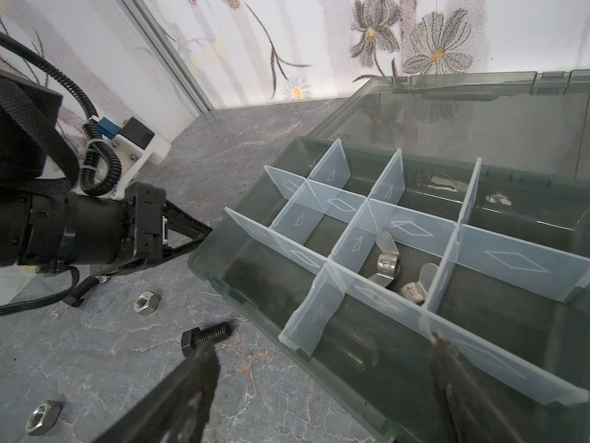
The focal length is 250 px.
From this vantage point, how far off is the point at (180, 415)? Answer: The point at (180, 415) sits about 77 mm away.
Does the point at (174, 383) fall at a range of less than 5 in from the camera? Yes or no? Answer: yes
